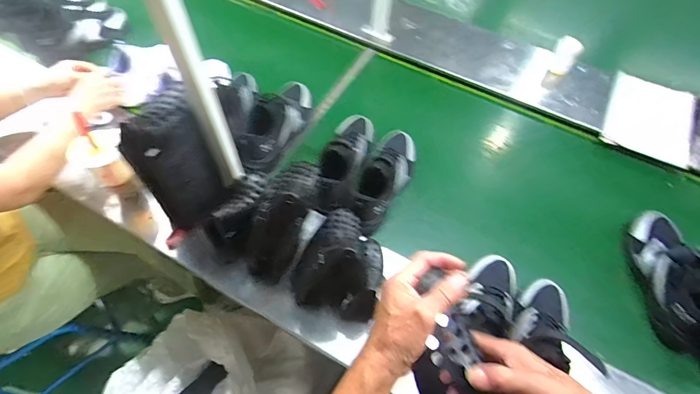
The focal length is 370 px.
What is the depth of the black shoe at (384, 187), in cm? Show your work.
Edge pixels: (409, 134), (356, 216)
True span across the view ≈ 20.9 cm
Span in the image = √((409 − 356)² + (216 − 134)²) = 98 px
Distance = focal length × true span ÷ span in the image = 370 × 20.9 ÷ 98 = 78.9 cm
